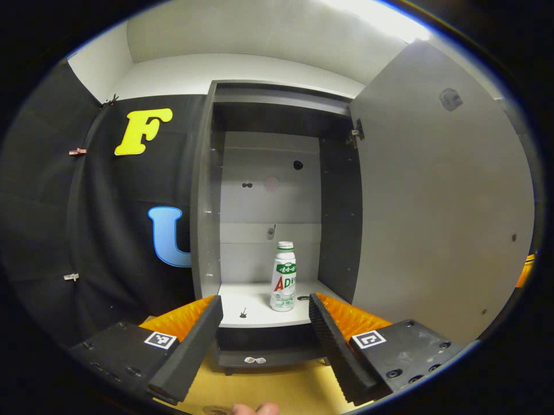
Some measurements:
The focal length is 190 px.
(1) how far the cabinet shelf at (249, 308) from the surface at (179, 116)
Solution: about 100.1 centimetres
(2) Estimate the distance between the camera and the surface at (135, 303).
Solution: about 58.9 centimetres
(3) How long would a straight line from the surface at (258, 139) to the surface at (287, 269) be?
Solution: about 52.2 centimetres
(4) Range to the cabinet shelf at (249, 308)?
Solution: about 40.6 centimetres
(5) Is the surface at (258, 139) or the surface at (287, 269) the nearer one?
Solution: the surface at (287, 269)
(6) What distance separates the surface at (167, 250) from the camera?
Solution: about 67.6 centimetres
(7) Under 21 centimetres from the camera, the surface at (187, 312)?
Solution: yes
(8) Depth reading at the surface at (415, 251)?
Solution: about 24.2 centimetres
